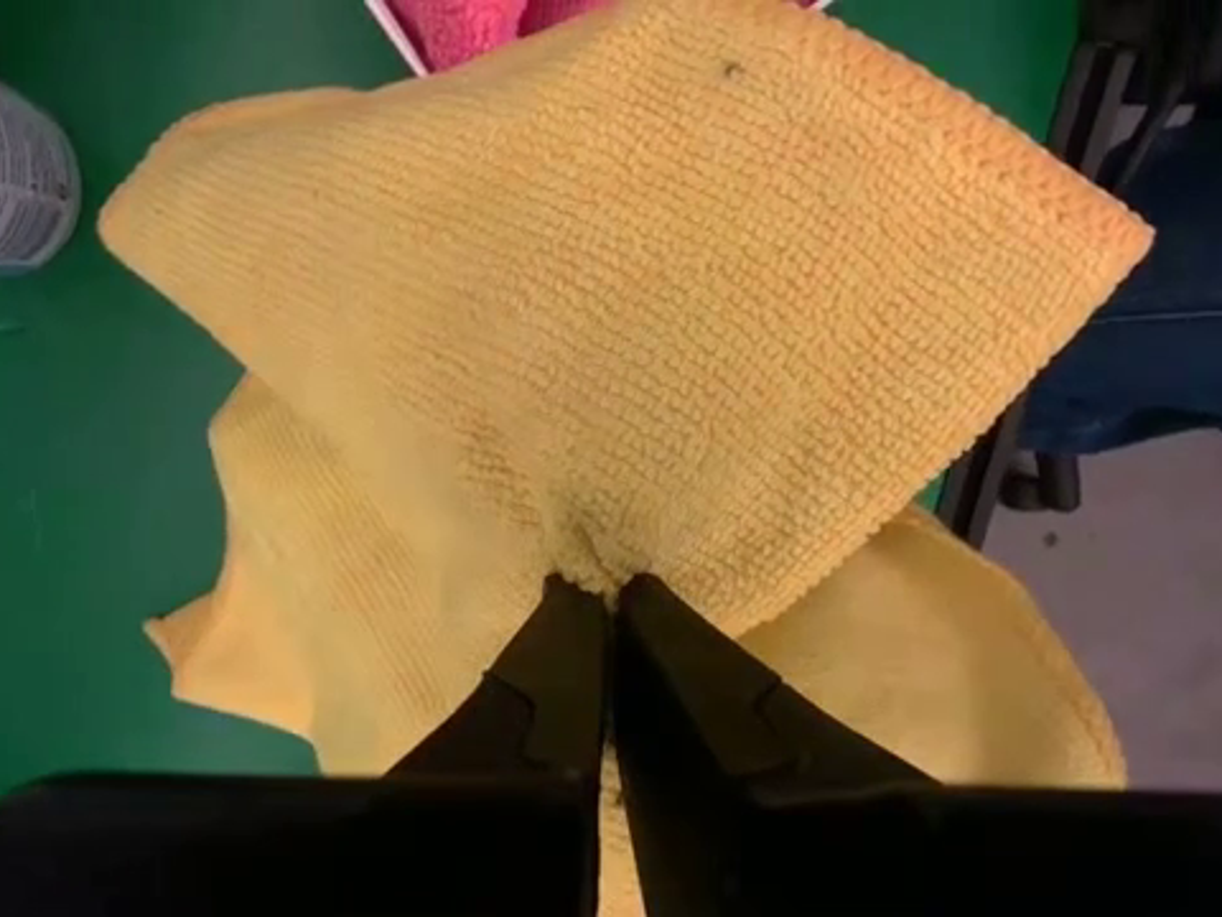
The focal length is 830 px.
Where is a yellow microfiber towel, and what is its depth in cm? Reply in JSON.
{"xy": [650, 332], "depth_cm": 11.4}
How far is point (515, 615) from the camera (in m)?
0.125
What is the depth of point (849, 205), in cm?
10.8
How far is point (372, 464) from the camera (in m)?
0.139
